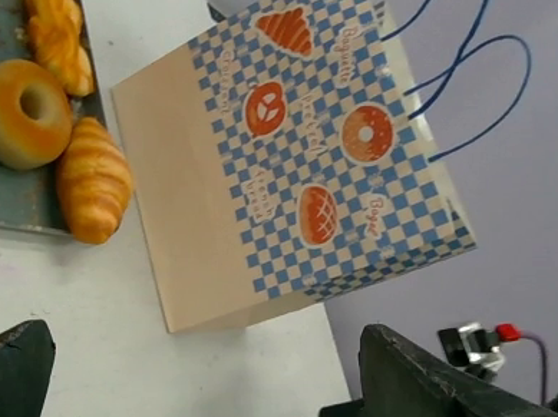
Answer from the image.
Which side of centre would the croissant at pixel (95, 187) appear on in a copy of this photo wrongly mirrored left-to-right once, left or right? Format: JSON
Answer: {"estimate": "right"}
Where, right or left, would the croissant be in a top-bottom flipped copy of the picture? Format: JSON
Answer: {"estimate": "left"}
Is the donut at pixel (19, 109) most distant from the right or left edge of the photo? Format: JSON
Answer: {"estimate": "right"}
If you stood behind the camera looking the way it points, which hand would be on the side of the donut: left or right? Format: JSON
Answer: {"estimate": "left"}
